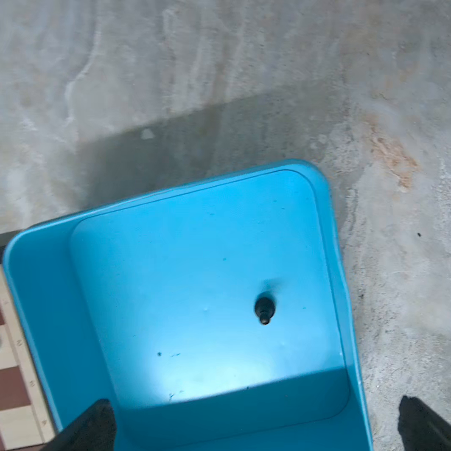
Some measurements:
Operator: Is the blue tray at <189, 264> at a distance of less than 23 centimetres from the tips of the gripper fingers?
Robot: yes
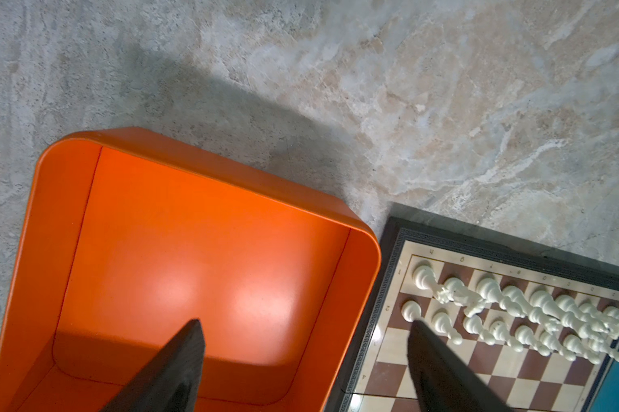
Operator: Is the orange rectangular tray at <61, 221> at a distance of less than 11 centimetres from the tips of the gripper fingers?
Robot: no
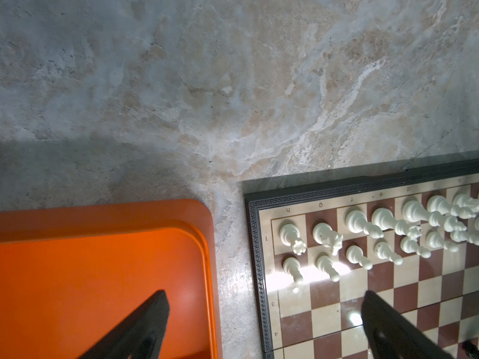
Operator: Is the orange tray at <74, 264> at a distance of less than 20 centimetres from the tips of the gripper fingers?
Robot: yes
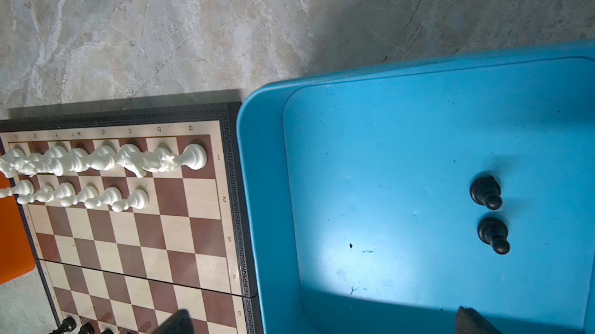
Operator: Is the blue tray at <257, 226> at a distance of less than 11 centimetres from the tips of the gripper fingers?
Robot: yes
